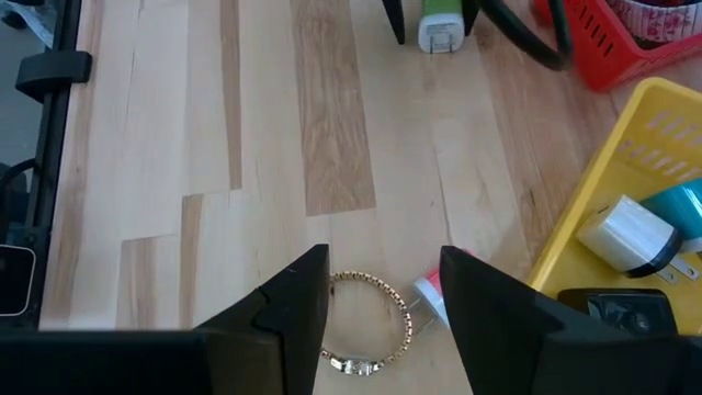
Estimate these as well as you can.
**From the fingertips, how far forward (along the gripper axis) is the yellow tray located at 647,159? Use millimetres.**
Estimated 108 mm.

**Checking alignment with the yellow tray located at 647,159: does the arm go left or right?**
right

